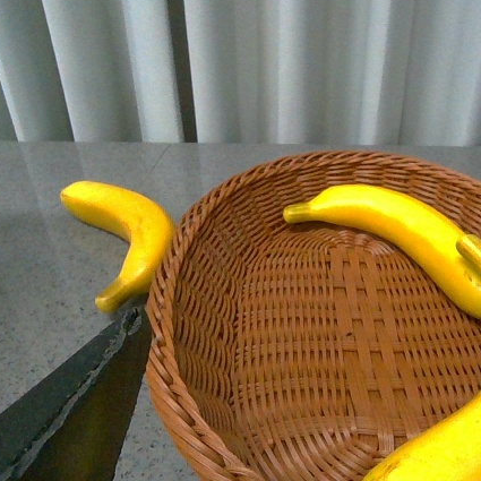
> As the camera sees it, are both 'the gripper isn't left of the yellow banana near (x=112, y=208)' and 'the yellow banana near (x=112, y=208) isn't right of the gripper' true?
yes
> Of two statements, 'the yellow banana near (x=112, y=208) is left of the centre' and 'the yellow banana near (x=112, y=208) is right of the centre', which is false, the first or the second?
the second
